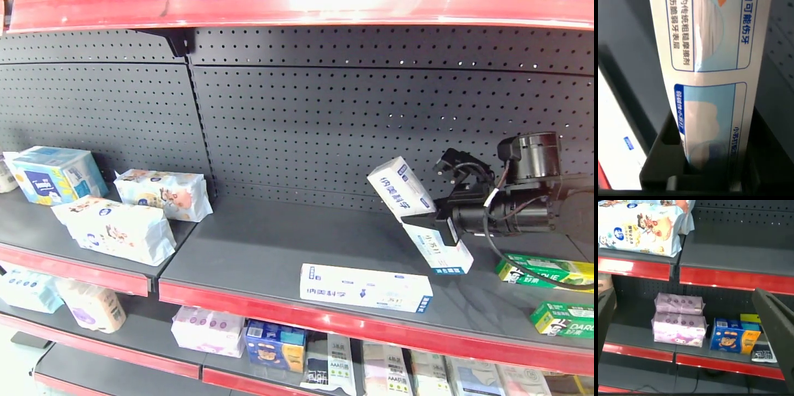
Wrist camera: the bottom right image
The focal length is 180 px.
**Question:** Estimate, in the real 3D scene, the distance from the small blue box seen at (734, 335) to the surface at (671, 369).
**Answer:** ~50.4 cm

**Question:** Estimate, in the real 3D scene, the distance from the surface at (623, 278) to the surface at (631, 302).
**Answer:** ~12.9 cm

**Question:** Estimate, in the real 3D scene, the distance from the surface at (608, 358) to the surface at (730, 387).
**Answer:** ~71.0 cm

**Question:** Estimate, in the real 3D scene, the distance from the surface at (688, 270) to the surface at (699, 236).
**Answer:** ~17.9 cm

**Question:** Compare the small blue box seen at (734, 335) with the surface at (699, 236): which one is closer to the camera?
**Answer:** The surface at (699, 236)

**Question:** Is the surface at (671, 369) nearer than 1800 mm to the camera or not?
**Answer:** Yep

